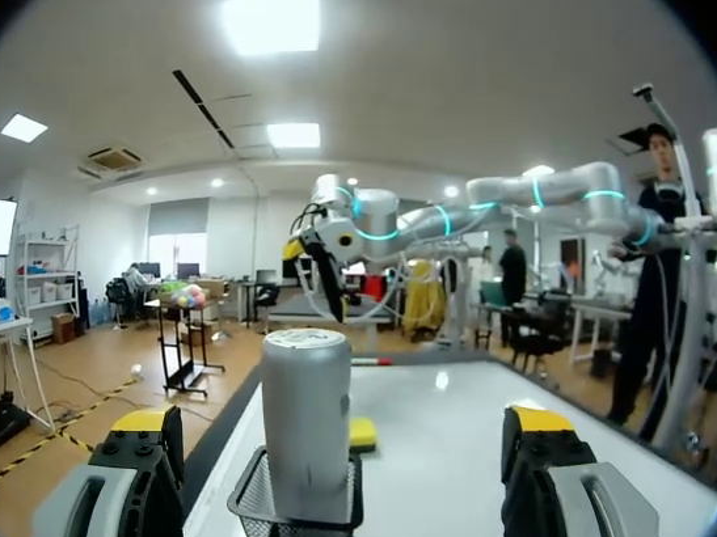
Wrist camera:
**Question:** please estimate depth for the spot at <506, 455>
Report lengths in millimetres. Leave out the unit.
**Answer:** 66

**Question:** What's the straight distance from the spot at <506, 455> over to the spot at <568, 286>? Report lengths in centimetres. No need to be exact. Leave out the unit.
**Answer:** 550

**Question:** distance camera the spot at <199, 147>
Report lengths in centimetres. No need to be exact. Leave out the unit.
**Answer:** 298

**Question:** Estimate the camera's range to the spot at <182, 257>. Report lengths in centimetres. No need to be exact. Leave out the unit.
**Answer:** 460

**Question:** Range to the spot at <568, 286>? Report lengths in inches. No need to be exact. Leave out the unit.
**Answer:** 159

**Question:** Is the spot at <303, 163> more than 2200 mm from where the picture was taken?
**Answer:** yes

